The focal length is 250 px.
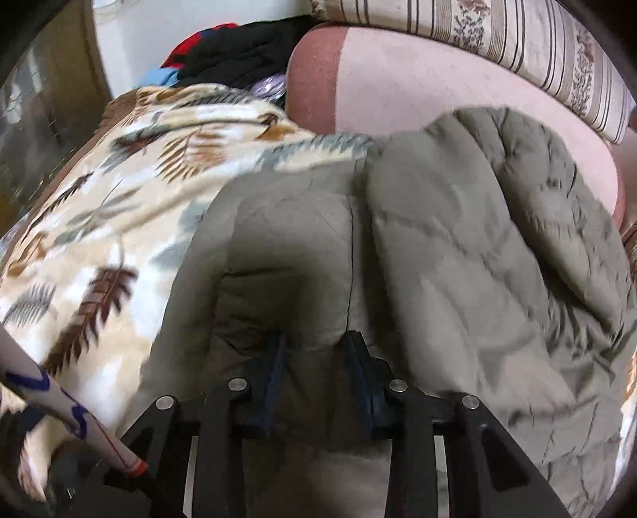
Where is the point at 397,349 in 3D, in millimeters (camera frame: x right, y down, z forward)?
(35, 31, 95)

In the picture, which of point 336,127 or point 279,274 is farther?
point 336,127

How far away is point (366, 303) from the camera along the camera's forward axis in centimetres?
10.8

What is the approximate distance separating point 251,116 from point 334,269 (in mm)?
358

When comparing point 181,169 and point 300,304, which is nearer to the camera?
point 300,304

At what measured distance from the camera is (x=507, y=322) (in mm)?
81

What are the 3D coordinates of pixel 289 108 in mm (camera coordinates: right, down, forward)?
(-45, -296, 361)

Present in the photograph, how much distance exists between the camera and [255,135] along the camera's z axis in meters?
0.32

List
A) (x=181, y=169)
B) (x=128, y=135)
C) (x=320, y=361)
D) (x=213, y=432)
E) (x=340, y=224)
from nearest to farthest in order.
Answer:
(x=213, y=432) < (x=320, y=361) < (x=340, y=224) < (x=181, y=169) < (x=128, y=135)

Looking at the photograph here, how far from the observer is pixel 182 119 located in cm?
31.4

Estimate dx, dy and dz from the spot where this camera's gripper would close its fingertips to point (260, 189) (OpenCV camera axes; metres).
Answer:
(-0.038, -0.096, 0.030)

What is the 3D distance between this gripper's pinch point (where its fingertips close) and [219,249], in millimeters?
78

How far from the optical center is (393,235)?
102 mm

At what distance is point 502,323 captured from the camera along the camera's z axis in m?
0.08

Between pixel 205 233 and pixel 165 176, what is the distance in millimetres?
214

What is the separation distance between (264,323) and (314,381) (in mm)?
34

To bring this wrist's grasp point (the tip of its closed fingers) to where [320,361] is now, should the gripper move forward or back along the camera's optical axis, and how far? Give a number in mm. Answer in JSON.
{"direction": "back", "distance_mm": 30}

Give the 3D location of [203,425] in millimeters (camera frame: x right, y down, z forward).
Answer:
(-30, 41, 52)

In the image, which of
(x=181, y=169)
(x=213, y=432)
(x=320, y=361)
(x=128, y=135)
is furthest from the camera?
(x=128, y=135)

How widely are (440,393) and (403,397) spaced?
0.02 m

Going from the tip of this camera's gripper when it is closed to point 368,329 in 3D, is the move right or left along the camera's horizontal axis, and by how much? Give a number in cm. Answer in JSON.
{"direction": "right", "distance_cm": 2.2}

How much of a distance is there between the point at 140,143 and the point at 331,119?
34.6cm

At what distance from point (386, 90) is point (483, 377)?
37.6cm

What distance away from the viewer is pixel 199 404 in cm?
6.5

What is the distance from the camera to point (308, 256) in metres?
0.11

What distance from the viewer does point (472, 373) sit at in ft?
0.24
